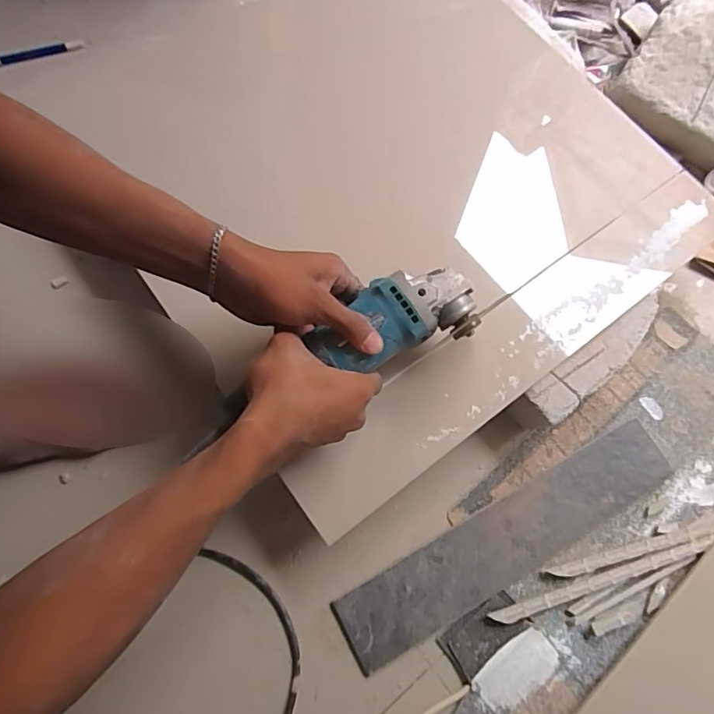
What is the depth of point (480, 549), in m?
0.537
